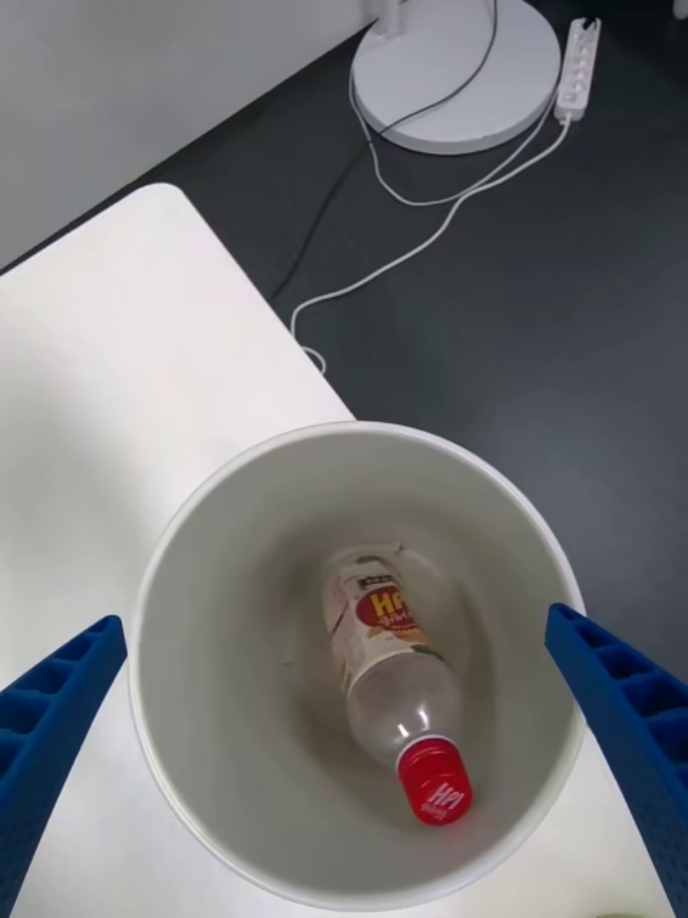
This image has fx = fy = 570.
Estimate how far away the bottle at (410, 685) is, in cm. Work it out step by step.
True size ≈ 6.0 cm
Endpoints: (347, 700), (454, 675)
Apparent size = sqrt((454 - 347)^2 + (700 - 675)^2) = 110 px
Depth = focal length * true size / apparent size = 570 * 6.0 / 110 = 31.1 cm
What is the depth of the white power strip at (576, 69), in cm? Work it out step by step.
True size ≈ 8.2 cm
Endpoints: (562, 67), (593, 72)
Apparent size = sqrt((593 - 562)^2 + (72 - 67)^2) = 31 px
Depth = focal length * true size / apparent size = 570 * 8.2 / 31 = 150.8 cm
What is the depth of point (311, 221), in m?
1.53
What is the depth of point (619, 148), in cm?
145.8
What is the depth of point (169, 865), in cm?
43.9
